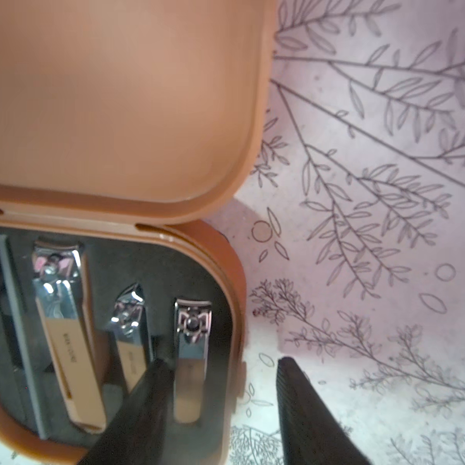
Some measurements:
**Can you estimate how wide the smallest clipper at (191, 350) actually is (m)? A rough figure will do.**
0.01

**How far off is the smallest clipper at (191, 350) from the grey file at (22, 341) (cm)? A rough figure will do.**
7

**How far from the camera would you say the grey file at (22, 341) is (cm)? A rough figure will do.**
10

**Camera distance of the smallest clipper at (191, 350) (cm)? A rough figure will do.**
9

